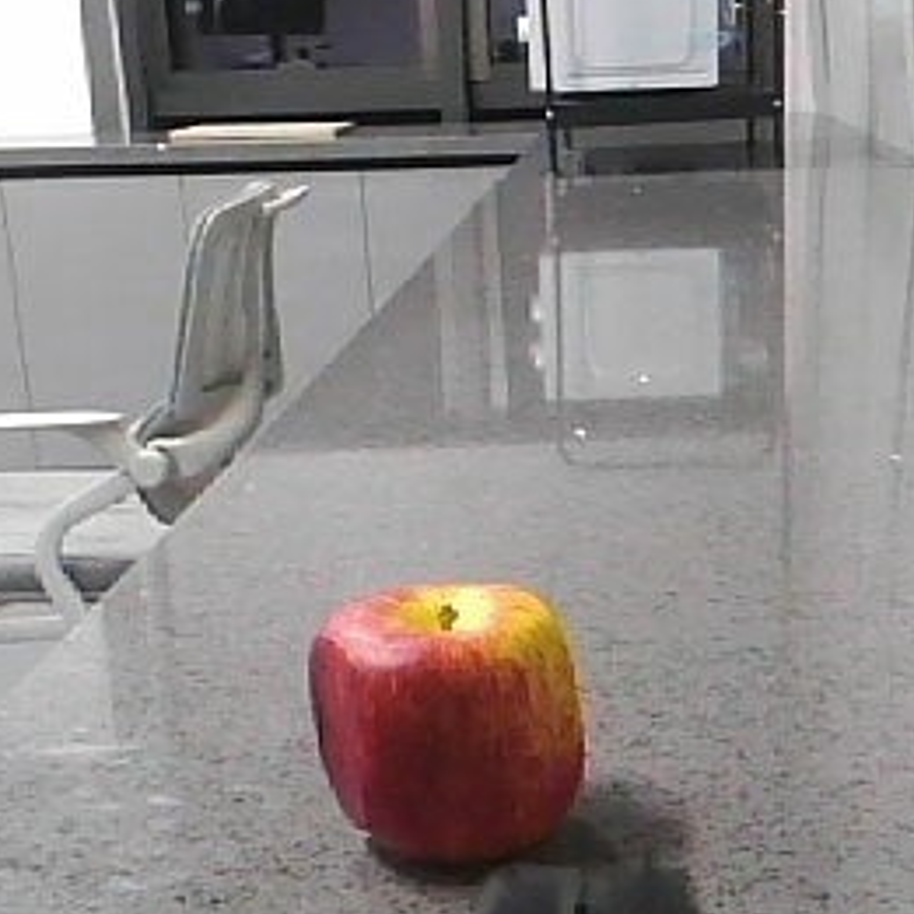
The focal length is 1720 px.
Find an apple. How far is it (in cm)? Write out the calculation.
Position in the image: (442, 684)
Opposite edges: (431, 587), (465, 861)
Size in pixels = sqrt((465 - 431)**2 + (861 - 587)**2) = 276 px
True size ~ 7.4 cm
Depth = focal length * true size / size in pixels = 1720 * 7.4 / 276 = 46.1 cm
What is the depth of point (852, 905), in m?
0.422
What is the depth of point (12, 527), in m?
2.389
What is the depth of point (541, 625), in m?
0.445
